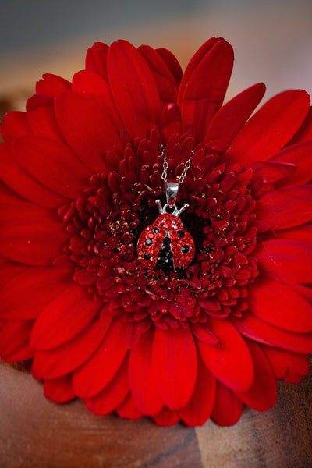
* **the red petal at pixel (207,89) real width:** 1.0 cm.
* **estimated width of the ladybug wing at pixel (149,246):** 0.6 cm.
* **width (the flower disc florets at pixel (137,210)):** 4.8 cm.
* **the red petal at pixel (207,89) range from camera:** 14.2 cm.
